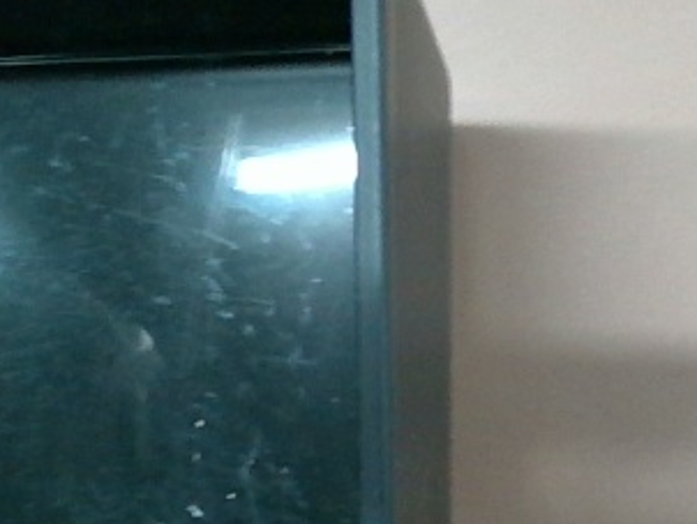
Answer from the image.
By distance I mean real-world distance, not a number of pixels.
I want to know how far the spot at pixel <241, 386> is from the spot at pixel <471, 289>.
8.8 centimetres
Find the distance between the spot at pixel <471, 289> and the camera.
28.7 centimetres
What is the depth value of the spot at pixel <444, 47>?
28.6 centimetres
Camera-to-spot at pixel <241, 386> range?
23.5 centimetres
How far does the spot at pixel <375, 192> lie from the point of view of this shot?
11.7 centimetres
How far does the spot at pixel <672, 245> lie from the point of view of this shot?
27.4 centimetres
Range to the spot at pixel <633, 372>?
27.8 centimetres
